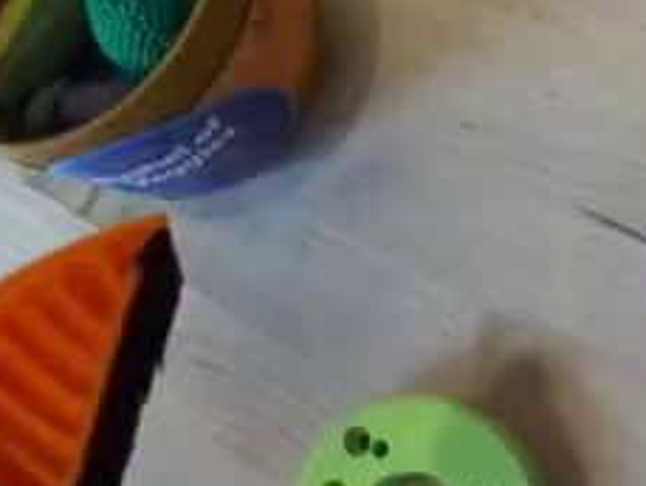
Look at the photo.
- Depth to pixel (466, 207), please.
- ~38.5 centimetres
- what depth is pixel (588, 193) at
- ~36.6 centimetres
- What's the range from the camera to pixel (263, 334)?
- ~40.6 centimetres
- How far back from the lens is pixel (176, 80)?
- ~33.9 centimetres
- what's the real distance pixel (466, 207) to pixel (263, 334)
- ~9.4 centimetres
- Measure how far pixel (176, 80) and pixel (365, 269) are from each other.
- ~10.6 centimetres
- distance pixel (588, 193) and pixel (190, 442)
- ~17.9 centimetres
